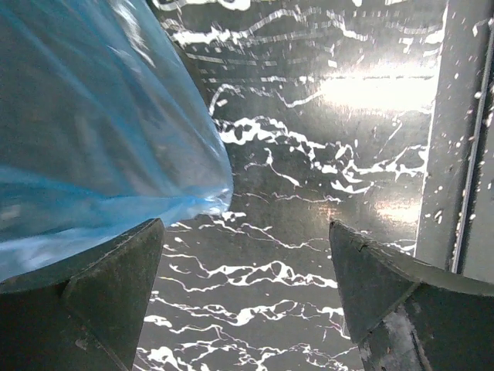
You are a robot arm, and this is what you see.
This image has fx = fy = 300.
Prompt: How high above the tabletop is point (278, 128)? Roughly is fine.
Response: Around 0cm

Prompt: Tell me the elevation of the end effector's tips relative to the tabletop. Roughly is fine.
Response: Around 17cm

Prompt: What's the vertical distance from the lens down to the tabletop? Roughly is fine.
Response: Around 31cm

